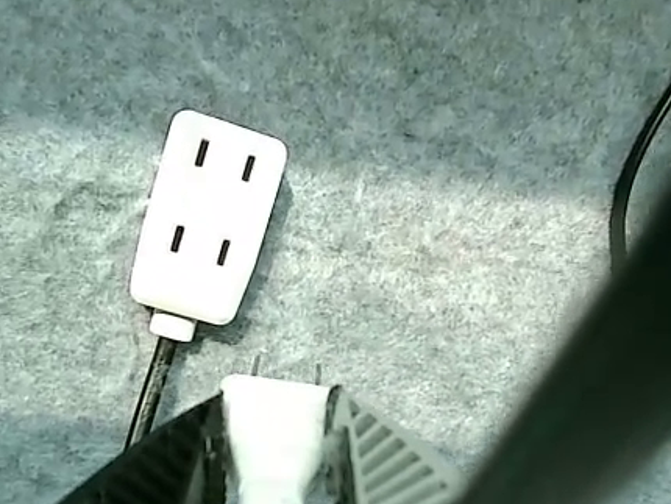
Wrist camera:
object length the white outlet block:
2 inches
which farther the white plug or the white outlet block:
the white outlet block
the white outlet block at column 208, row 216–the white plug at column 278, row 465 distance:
4 inches
